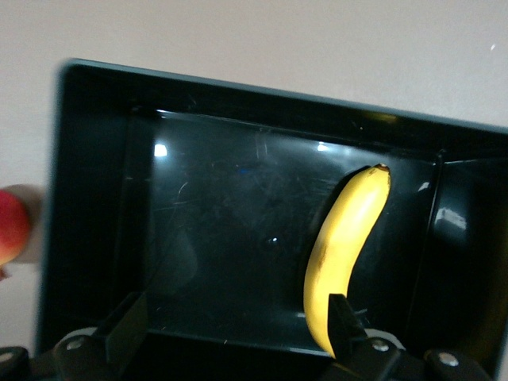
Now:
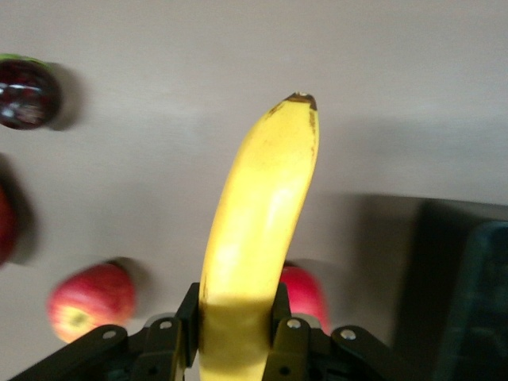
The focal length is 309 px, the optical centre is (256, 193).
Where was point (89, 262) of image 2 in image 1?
out of view
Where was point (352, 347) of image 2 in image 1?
on the gripper
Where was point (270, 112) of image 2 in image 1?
moved
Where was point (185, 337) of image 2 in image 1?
on the gripper
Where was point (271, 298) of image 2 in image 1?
moved
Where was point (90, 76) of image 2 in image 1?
out of view
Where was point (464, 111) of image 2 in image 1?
[123, 12]
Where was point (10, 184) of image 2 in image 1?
out of view
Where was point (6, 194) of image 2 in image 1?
out of view
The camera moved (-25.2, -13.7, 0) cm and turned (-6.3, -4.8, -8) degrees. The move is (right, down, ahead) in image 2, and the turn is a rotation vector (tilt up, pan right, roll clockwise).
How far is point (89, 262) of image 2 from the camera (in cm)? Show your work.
In image 1: out of view, so can't triangulate
Depth by eye ≈ 33.1 cm
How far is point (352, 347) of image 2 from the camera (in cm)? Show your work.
In image 1: it moves with the camera, so can't triangulate
Depth by eye ≈ 10.2 cm
